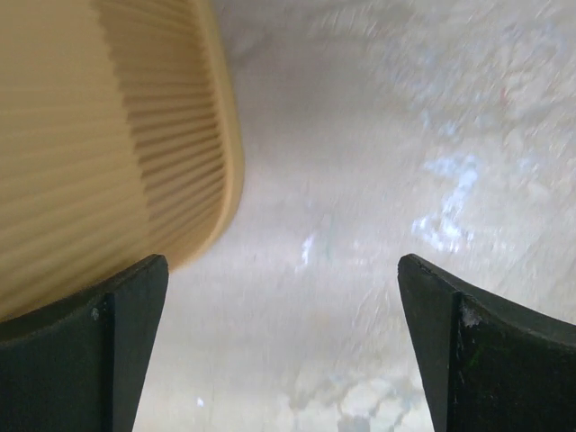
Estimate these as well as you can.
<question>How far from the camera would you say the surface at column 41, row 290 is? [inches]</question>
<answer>roughly 4.0 inches</answer>
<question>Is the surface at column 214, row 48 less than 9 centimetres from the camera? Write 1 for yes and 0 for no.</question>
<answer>0</answer>
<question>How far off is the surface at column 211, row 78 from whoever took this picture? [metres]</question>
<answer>roughly 0.204 metres</answer>
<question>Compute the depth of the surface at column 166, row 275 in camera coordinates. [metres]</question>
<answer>roughly 0.146 metres</answer>
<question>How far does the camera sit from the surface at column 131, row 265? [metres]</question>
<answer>roughly 0.131 metres</answer>
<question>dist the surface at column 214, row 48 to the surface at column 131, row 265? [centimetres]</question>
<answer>roughly 13.5 centimetres</answer>
